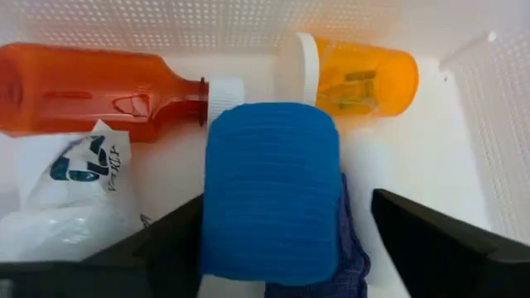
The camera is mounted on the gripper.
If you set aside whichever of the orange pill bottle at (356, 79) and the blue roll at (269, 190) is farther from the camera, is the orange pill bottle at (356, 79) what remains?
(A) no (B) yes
(A)
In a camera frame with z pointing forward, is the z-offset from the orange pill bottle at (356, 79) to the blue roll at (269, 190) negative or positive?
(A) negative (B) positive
(A)
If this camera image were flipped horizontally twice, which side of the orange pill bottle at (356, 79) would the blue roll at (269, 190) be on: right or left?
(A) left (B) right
(A)
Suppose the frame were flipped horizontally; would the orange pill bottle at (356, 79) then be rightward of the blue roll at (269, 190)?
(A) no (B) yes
(A)
